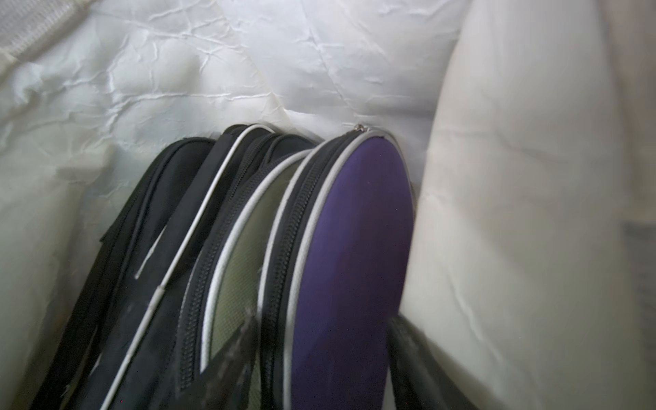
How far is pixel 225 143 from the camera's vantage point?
163mm

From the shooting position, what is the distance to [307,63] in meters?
0.136

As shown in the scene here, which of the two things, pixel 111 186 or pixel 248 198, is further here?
pixel 111 186

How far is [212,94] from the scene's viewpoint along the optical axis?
0.542 feet

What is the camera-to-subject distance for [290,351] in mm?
82

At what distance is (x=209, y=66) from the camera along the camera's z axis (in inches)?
5.95

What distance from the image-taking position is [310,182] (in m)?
0.099

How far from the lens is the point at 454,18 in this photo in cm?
8.5

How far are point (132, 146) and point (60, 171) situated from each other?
0.040 meters

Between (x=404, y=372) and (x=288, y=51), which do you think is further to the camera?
(x=288, y=51)

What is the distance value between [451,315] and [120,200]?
21.7cm

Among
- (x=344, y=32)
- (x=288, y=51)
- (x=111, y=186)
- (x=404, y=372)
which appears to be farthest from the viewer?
(x=111, y=186)

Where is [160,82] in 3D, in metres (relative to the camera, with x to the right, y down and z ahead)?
(-0.106, -0.072, 0.148)

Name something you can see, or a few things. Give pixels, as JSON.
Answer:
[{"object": "purple case", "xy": [350, 267]}]

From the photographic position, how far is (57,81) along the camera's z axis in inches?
4.90

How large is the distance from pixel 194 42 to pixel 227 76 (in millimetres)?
24

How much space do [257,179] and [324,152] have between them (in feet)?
0.123

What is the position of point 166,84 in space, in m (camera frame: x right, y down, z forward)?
(-0.103, -0.072, 0.150)
